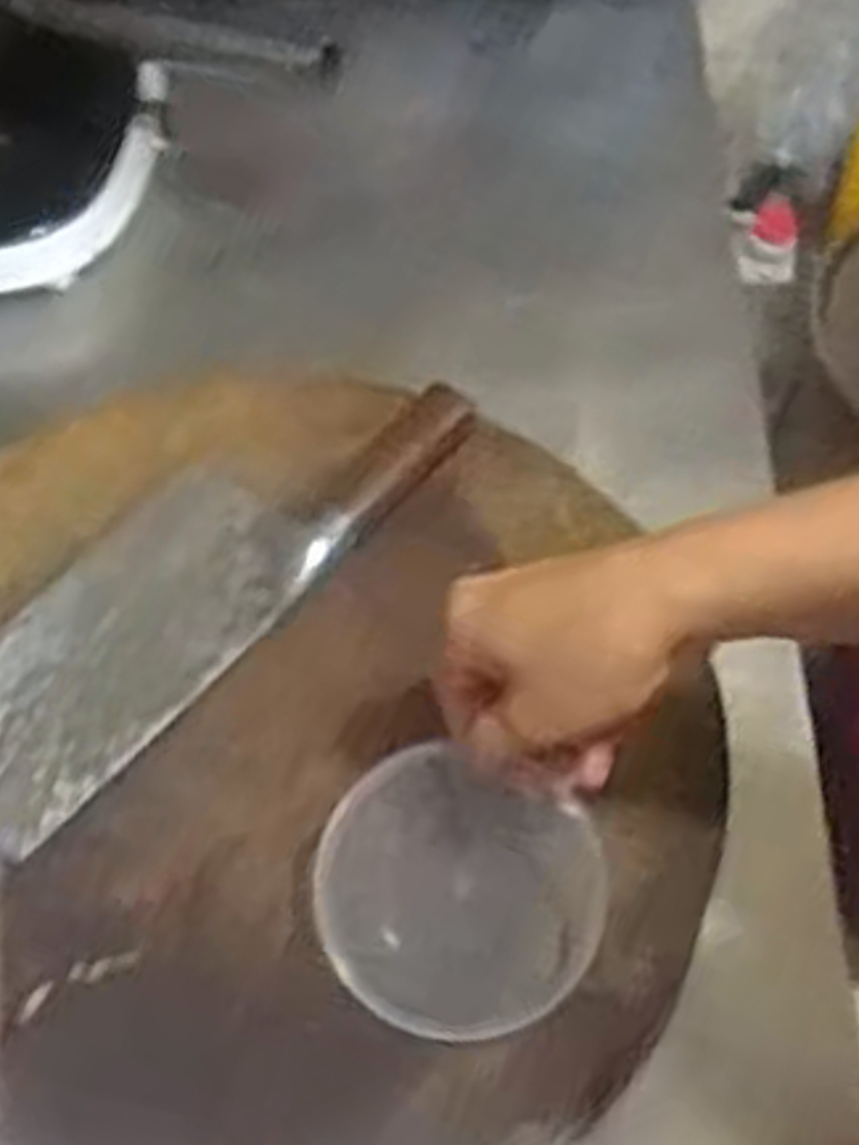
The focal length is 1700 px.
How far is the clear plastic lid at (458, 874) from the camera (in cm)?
68.8
